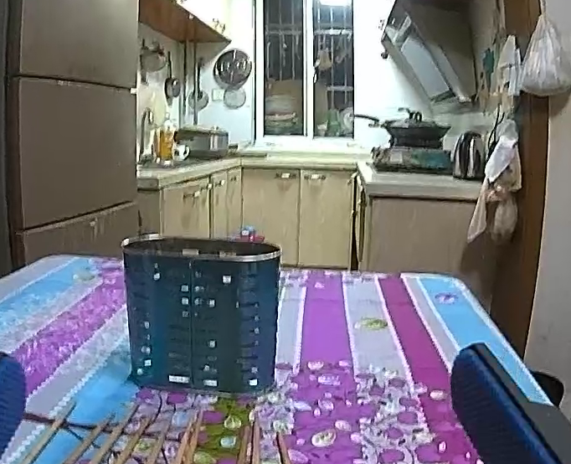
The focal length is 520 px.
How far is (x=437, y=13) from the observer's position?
7.522ft

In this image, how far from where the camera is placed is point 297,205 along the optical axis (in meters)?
3.405

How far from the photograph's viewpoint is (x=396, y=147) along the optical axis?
2.434m

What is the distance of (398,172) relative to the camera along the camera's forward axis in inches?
93.12

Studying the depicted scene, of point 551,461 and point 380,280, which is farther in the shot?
point 380,280

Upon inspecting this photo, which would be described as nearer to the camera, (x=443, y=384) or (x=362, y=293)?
(x=443, y=384)

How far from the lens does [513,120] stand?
1.591 m

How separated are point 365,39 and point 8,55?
3.106 meters

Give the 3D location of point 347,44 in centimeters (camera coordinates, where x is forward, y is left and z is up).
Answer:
(372.4, -48.7, 141.8)

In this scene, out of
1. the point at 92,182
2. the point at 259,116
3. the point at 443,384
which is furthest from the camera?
the point at 259,116

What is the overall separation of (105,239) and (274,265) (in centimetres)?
104.3

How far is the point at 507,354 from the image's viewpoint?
0.565 meters

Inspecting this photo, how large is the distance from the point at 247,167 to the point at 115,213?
2032 mm

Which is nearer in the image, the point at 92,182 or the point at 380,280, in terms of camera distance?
the point at 380,280

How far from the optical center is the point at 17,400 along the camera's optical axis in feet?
0.342

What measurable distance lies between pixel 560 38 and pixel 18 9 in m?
1.571

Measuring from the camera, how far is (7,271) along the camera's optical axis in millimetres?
1069

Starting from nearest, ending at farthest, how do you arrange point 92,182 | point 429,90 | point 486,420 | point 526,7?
1. point 486,420
2. point 92,182
3. point 526,7
4. point 429,90

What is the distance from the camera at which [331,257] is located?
3.460 meters

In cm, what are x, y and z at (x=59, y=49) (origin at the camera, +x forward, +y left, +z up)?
(109.5, 54.0, 43.9)

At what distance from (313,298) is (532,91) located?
3.697 feet

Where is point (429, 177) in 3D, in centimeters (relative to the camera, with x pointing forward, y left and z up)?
(216.0, -62.8, 23.3)

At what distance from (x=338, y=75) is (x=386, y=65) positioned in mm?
387
